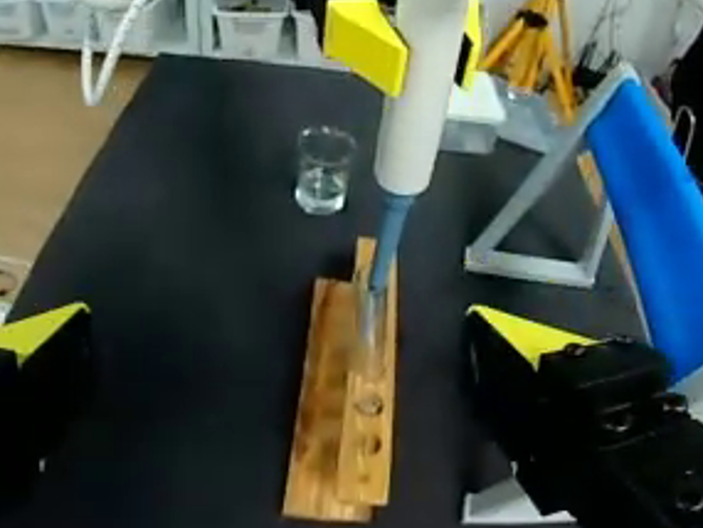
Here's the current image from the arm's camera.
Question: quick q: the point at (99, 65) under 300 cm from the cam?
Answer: yes

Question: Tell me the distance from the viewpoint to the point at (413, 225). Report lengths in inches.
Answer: 24.4 in

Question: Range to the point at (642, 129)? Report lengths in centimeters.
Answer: 35.1 cm

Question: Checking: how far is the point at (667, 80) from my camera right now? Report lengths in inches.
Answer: 82.0 in

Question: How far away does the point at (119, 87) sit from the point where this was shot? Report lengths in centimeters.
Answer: 193.9 cm

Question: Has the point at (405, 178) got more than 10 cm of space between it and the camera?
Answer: yes

